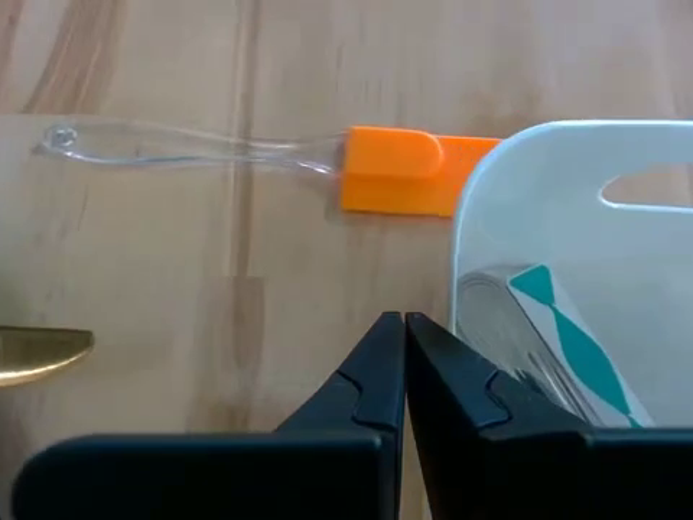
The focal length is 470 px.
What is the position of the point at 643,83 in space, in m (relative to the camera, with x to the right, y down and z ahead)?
(0.117, -0.070, 0.178)

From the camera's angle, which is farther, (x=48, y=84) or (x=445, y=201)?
(x=48, y=84)

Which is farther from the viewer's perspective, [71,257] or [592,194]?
[71,257]

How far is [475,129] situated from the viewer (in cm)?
17.6

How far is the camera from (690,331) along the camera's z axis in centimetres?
15.5

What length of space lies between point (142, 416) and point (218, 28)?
0.150m

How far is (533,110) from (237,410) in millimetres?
153

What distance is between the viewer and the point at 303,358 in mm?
156

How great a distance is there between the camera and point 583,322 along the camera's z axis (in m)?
0.154

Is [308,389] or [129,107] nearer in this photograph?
[308,389]

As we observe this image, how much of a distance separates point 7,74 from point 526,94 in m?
0.204

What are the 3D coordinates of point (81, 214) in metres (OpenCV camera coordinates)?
(-0.095, -0.016, 0.172)

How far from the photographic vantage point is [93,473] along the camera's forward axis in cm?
3.5

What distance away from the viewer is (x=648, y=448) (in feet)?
0.111

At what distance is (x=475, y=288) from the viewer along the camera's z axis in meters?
0.150

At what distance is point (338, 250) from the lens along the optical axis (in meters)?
0.165

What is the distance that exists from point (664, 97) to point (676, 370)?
0.105 meters
